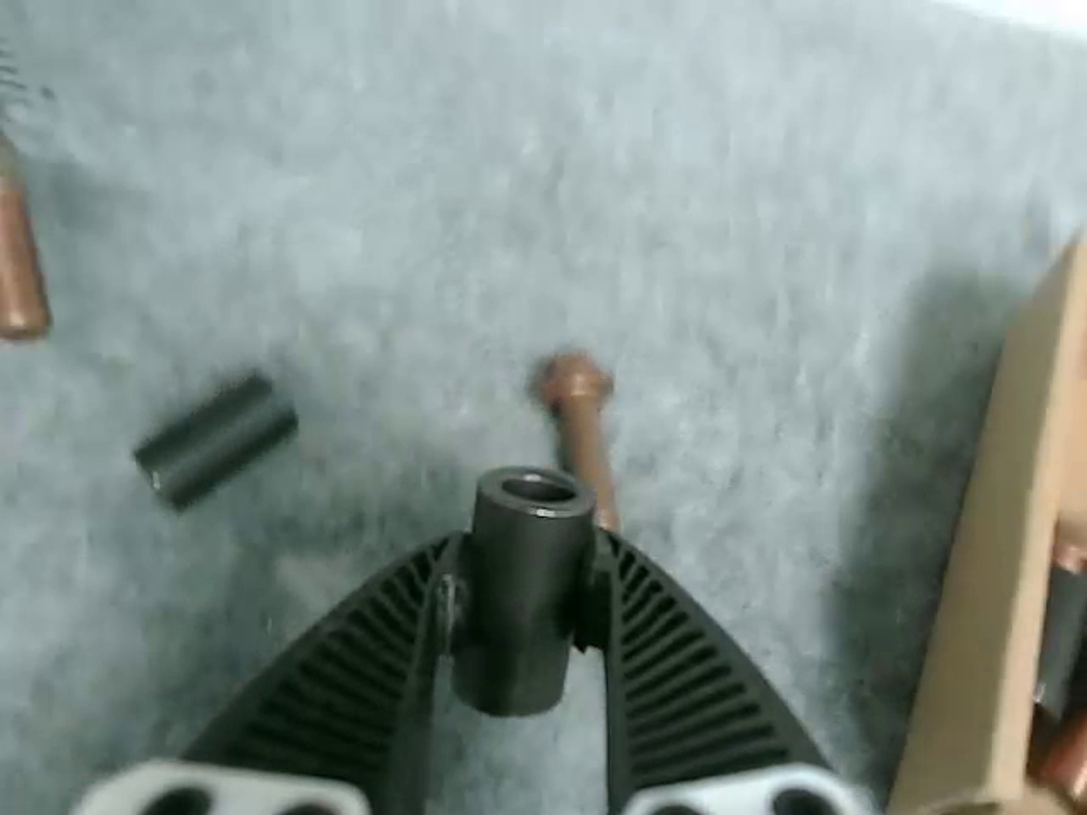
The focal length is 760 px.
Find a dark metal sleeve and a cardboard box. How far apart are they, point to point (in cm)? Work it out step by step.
Dark metal sleeve: pixel (231, 428), depth ≈ 17.4 cm
Cardboard box: pixel (963, 759), depth ≈ 13.3 cm
Offset across the image ≈ 15.5 cm
Depth offset = 17.4 − 13.3 = 4.1 cm
Distance = √(offset across the image² + depth offset²) = √(15.5² + 4.1²) = 16.0 cm
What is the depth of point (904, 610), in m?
0.181
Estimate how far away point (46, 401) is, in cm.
18.9
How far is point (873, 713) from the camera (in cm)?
16.7
